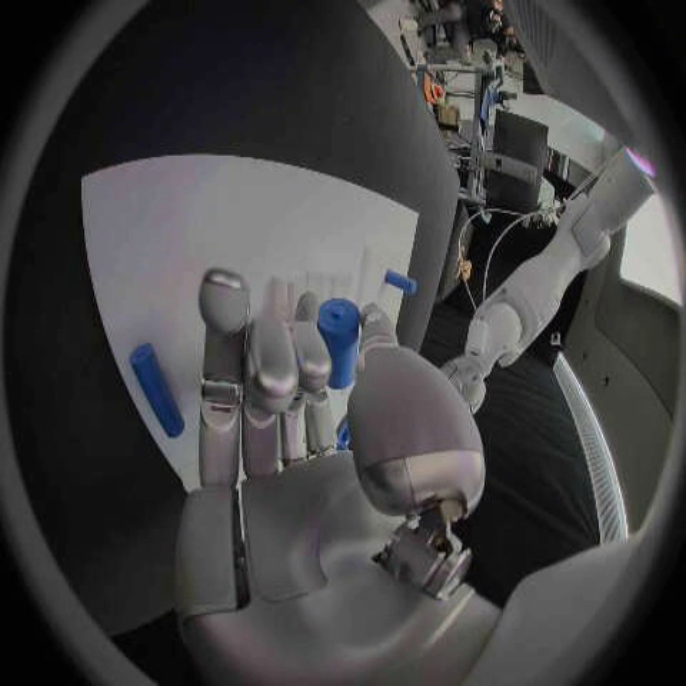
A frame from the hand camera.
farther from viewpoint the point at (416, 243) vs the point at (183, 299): point at (416, 243)
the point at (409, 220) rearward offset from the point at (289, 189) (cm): 16
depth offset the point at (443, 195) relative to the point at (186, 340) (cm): 27
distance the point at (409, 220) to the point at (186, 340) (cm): 31
